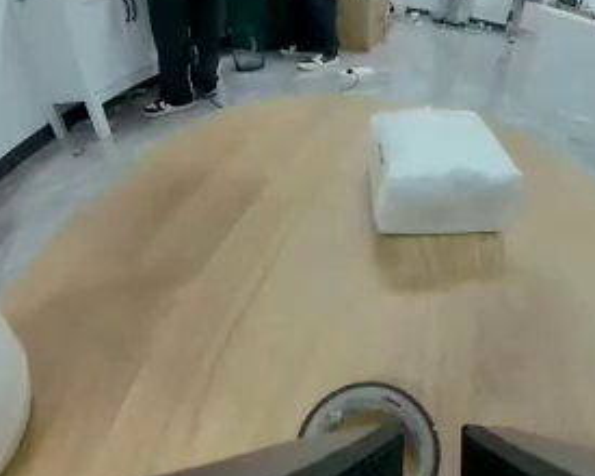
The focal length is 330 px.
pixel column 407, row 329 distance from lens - 16 cm
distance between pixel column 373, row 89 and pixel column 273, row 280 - 179 cm
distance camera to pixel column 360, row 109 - 37 cm
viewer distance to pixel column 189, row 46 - 156 cm
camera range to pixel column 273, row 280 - 20 cm
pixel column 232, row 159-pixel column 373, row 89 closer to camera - pixel column 232, row 159
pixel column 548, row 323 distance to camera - 14 cm
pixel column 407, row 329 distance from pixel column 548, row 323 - 8 cm
